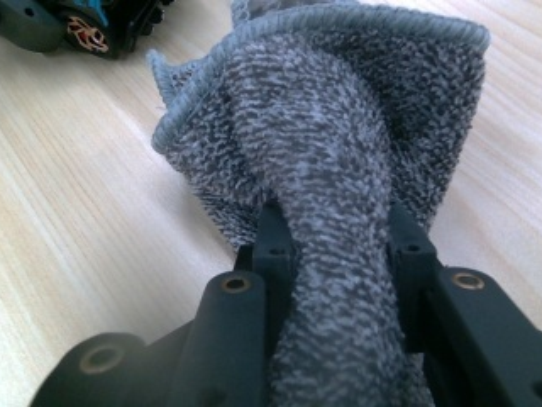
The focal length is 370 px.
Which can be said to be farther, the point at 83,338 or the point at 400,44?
the point at 83,338

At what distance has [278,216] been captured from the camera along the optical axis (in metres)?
0.09

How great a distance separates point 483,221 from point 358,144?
7.0 centimetres

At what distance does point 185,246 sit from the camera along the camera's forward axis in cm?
12.4

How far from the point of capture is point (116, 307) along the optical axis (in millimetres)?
116

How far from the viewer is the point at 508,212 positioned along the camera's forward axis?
125 mm

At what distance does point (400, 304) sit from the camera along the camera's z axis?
7.5 centimetres

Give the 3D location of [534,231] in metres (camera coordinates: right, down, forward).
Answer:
(0.092, 0.010, 0.121)

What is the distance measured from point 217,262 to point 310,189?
0.05 metres

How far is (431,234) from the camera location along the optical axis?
0.12 meters

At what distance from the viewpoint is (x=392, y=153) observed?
0.10 meters

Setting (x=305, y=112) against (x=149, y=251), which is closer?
(x=305, y=112)

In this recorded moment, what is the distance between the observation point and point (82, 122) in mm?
147

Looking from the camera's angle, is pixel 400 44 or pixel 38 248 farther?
pixel 38 248

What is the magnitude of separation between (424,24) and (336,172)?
0.126 feet

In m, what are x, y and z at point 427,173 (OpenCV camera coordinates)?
(0.042, -0.008, 0.095)

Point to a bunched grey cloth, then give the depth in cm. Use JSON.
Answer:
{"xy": [336, 128], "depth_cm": 8.3}

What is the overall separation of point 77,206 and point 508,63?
184mm
